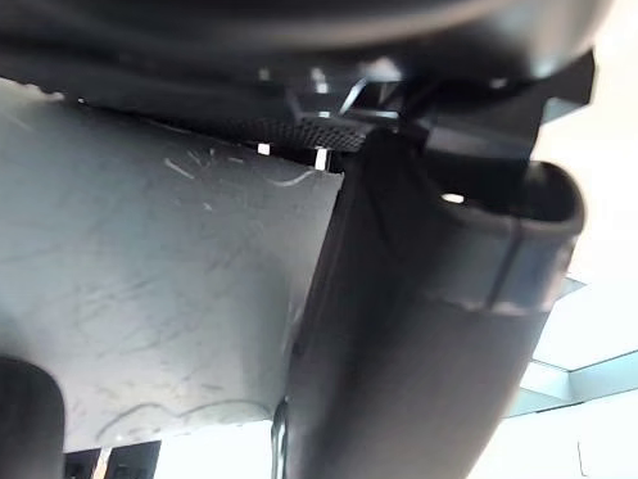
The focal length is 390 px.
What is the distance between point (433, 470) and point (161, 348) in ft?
0.18

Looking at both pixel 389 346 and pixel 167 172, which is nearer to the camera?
pixel 389 346

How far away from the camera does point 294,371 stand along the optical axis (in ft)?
0.25

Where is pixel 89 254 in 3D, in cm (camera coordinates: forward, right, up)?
(7.3, -4.4, -0.3)

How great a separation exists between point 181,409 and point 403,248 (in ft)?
0.19

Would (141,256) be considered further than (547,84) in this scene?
Yes

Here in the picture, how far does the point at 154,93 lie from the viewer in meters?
0.06

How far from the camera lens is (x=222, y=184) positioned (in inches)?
3.43

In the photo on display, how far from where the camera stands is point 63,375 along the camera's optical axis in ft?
0.23

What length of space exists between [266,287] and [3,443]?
0.170ft

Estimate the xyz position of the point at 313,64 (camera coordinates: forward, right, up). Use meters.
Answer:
(0.051, -0.001, 0.023)

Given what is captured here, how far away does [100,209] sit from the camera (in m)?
0.07

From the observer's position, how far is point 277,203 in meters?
0.09

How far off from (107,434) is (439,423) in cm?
6.3

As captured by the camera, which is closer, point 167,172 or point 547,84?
point 547,84

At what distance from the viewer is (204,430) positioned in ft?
0.27

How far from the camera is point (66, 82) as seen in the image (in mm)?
59

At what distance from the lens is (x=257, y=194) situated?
0.09 metres

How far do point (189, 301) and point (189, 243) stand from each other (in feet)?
0.04

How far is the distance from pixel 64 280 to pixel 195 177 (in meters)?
0.03

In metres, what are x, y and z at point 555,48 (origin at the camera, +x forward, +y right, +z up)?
(0.051, 0.030, 0.025)
